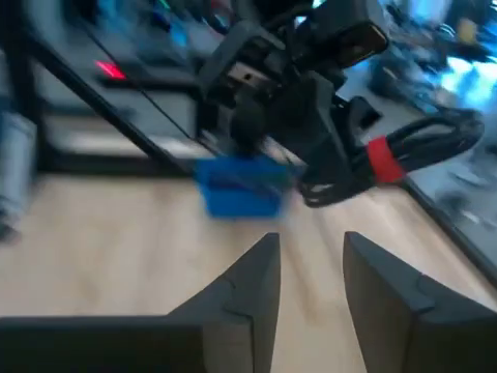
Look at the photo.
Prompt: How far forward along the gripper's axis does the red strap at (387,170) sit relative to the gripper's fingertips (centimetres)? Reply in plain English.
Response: Approx. 10.7 cm.

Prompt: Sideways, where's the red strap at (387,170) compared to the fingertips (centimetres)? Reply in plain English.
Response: Roughly 5.5 cm to the right.

